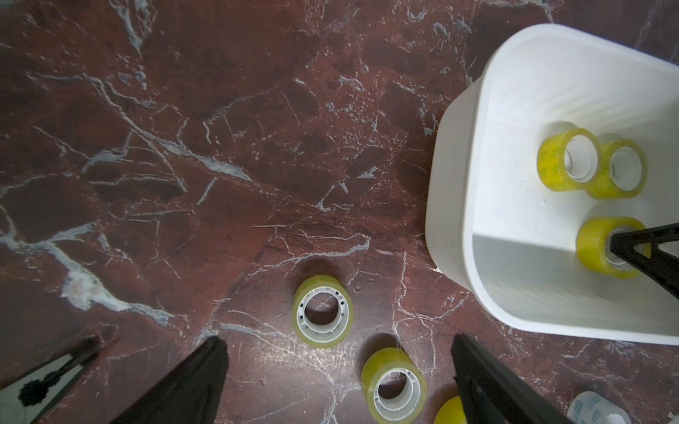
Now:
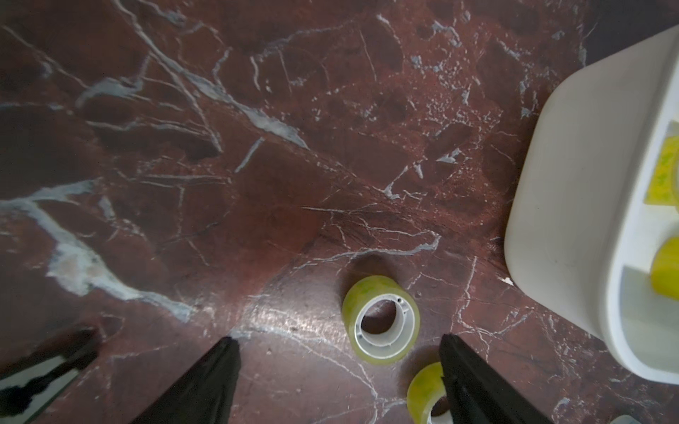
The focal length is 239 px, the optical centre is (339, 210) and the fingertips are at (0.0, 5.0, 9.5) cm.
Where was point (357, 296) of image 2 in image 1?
[300, 293]
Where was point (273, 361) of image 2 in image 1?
[238, 354]
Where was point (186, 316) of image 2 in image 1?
[165, 321]
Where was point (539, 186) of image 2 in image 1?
[436, 187]
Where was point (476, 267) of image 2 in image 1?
[407, 260]
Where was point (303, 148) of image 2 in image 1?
[248, 181]
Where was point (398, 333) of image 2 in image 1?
[338, 320]
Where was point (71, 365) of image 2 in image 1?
[78, 363]
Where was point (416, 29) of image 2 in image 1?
[326, 84]
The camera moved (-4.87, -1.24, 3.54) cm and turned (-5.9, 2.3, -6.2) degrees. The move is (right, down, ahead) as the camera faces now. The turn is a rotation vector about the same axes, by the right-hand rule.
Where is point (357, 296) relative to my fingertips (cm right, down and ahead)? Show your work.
In image 1: (300, 293)
Lens distortion: small
Corrected for the turn = (300, 293) rotated by (5.9, -2.3, 6.2) degrees = (284, 262)
Disparity in x = 284 - 357 = -73 px
Pixels from centre = 284 - 339 = -55 px
Depth = (focal length · move right - pixels from centre · move ahead) / disparity = (239 · (-4.87) - (-55) · 3.54) / (-73) = (-1163.93 - (-194.7)) / (-73) = -969.23 / (-73) = 13.3 cm
Right of the camera ≈ 1.0 cm
Down from the camera ≈ 4.5 cm
Offset = (right, down, depth) - fingertips = (1.0, 4.5, 13.3) - (0.0, 5.0, 9.5) = (1.0, -0.5, 3.8) cm
Between the fingers? no
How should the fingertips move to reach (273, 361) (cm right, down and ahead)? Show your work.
In image 1: (238, 354)
Lens distortion: small
Corrected for the turn = (238, 354) rotated by (5.9, -2.3, 6.2) degrees = (219, 313)
Disparity in x = 219 - 273 = -54 px
Pixels from centre = 219 - 339 = -120 px
Depth = (focal length · move right - pixels from centre · move ahead) / disparity = (239 · (-4.87) - (-120) · 3.54) / (-54) = (-1163.93 - (-424.8)) / (-54) = -739.13 / (-54) = 13.7 cm
Right of the camera ≈ -3.8 cm
Down from the camera ≈ 8.2 cm
Offset = (right, down, depth) - fingertips = (-3.8, 8.2, 13.7) - (0.0, 5.0, 9.5) = (-3.8, 3.2, 4.2) cm
Between the fingers? no
